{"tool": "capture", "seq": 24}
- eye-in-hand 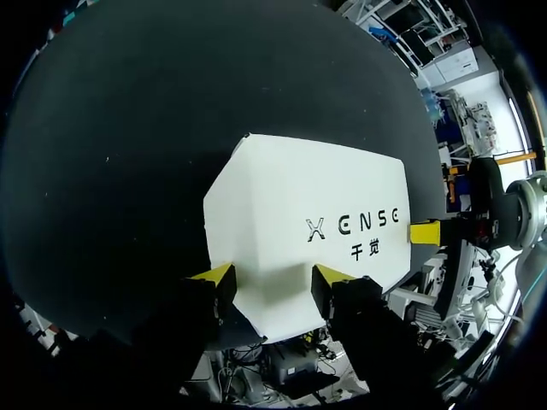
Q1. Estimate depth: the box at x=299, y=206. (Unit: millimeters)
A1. 110 millimetres.

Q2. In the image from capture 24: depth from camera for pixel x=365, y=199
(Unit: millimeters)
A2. 138 millimetres.

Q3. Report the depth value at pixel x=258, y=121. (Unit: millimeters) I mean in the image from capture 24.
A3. 155 millimetres.

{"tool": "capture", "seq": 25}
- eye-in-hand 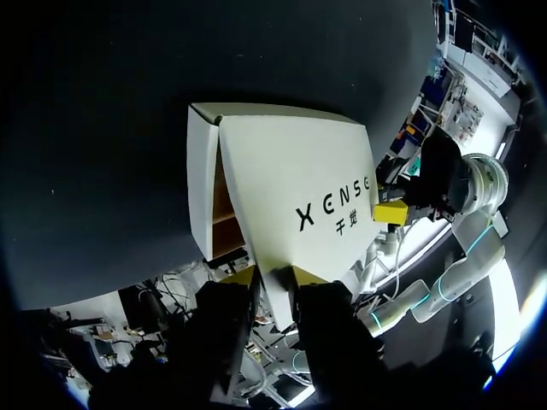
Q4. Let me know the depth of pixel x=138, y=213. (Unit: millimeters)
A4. 125 millimetres.

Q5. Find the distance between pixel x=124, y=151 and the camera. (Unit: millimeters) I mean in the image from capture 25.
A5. 86 millimetres.

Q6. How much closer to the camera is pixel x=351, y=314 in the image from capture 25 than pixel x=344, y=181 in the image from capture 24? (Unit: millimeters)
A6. 70 millimetres.

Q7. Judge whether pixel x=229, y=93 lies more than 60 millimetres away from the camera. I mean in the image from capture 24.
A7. Yes.

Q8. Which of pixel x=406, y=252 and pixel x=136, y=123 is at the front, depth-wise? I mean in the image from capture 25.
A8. Pixel x=136, y=123.

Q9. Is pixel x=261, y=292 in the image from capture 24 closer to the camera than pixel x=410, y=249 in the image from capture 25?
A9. Yes.

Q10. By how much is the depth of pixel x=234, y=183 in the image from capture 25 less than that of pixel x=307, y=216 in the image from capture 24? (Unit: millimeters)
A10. 28 millimetres.

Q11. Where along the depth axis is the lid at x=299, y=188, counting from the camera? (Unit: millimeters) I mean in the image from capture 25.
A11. 108 millimetres.

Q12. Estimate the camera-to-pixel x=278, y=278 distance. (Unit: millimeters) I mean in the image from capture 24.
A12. 100 millimetres.

